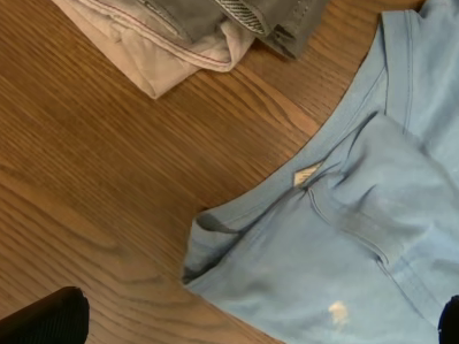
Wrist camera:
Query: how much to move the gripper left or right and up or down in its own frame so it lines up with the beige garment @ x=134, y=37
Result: It's 0.088 m to the left and 0.047 m up in the gripper's frame.
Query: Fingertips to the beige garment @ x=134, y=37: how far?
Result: The gap is 0.215 m.
